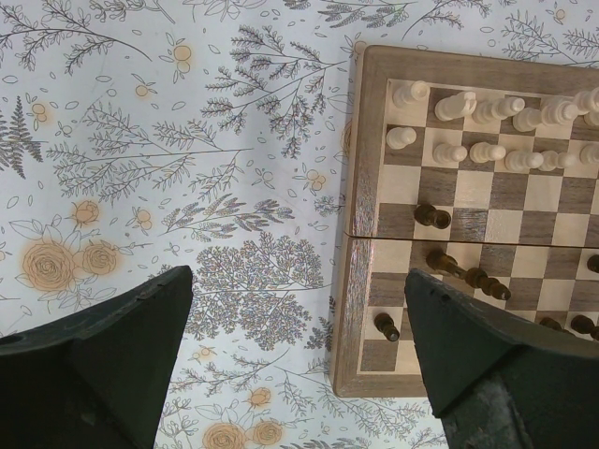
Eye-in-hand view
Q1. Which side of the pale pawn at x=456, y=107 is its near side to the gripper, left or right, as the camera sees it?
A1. left

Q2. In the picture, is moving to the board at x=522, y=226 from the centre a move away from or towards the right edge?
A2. towards

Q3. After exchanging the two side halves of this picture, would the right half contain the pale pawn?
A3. no

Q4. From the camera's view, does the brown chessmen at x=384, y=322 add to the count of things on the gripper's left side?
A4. no

